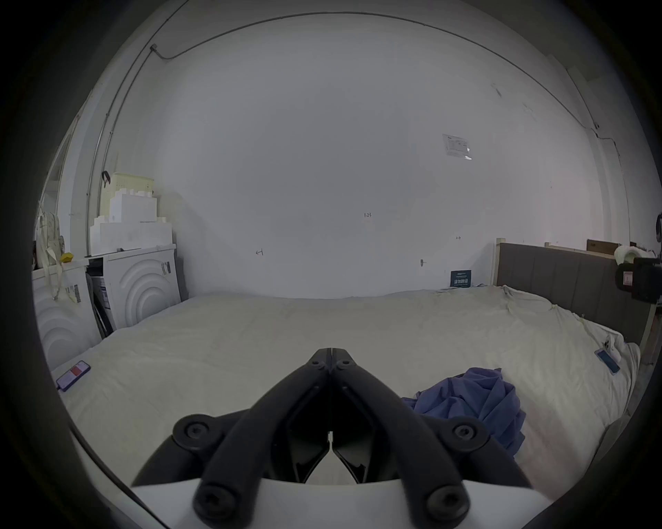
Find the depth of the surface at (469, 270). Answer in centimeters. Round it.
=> 112cm
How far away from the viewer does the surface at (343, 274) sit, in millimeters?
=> 1139mm
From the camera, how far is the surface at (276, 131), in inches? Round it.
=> 40in
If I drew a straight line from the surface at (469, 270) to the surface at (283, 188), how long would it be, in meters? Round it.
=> 1.32m
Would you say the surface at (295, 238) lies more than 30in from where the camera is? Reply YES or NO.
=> YES
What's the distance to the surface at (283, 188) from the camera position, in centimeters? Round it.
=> 107cm
